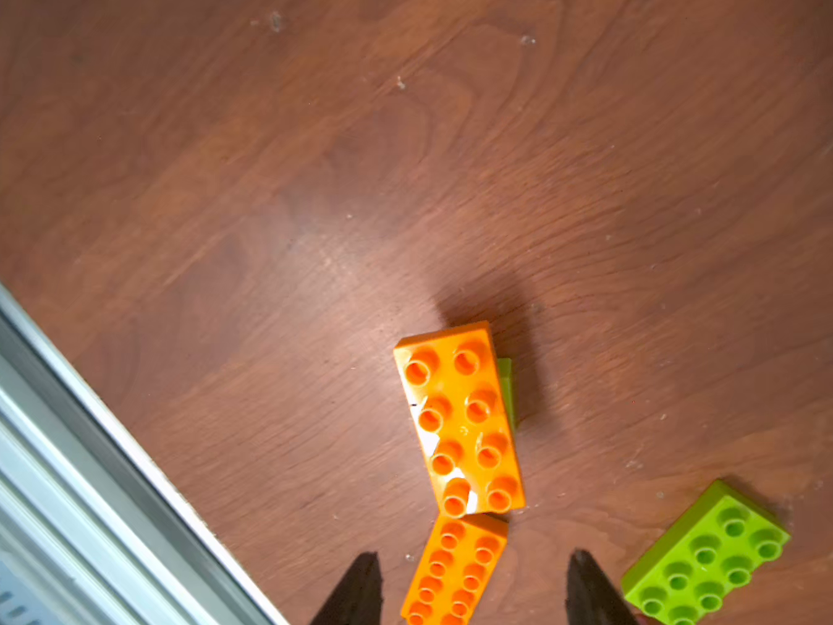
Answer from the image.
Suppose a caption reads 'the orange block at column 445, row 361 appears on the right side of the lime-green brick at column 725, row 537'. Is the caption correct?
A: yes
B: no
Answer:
B: no
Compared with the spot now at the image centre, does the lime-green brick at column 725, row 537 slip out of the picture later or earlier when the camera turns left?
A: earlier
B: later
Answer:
A: earlier
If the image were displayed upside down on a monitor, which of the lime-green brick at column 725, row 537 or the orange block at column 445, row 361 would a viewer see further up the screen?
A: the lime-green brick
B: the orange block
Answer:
A: the lime-green brick
